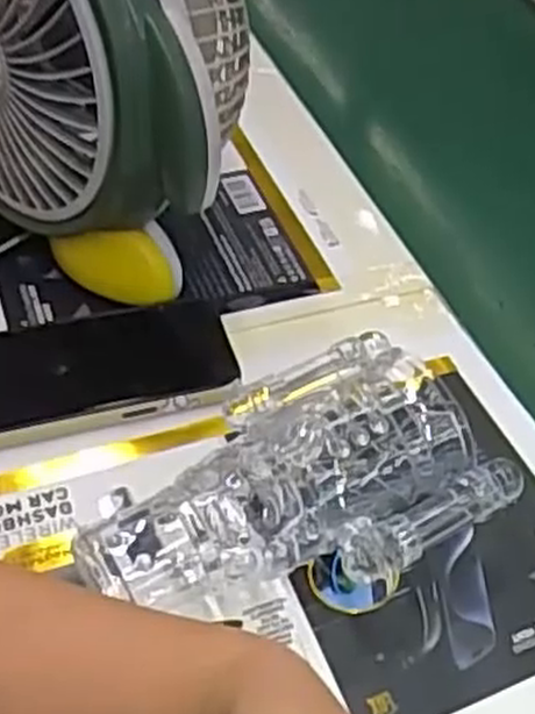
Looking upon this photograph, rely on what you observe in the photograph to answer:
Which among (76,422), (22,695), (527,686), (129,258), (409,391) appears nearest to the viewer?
(22,695)

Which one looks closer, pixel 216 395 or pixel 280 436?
pixel 280 436

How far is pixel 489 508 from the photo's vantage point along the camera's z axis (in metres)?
0.416

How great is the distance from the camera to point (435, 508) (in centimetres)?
41.2

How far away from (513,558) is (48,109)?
337 mm

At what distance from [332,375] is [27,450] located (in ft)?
0.531

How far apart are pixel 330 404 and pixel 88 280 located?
20.5 cm

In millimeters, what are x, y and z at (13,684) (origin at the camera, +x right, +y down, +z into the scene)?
(-85, 111, 322)

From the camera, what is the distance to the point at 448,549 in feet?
1.436

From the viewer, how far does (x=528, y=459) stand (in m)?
0.473

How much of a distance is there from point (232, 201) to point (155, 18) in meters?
0.188

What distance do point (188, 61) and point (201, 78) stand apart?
0.012 meters

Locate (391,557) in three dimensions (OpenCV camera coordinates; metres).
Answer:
(0.055, 0.090, 0.406)

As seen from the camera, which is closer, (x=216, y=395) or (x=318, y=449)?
(x=318, y=449)

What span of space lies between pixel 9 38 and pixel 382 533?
32.7cm

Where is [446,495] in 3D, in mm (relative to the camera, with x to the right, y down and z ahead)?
(82, 64, 414)

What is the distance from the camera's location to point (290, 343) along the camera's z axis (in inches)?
22.06

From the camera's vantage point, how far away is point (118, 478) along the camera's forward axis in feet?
1.576

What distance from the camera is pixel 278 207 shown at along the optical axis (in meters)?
0.648

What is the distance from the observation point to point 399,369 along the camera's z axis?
17.66 inches

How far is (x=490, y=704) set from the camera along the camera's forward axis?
38.6cm

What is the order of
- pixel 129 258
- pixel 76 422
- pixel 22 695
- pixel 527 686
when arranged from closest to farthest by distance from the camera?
1. pixel 22 695
2. pixel 527 686
3. pixel 76 422
4. pixel 129 258

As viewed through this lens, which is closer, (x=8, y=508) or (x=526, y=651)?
(x=526, y=651)
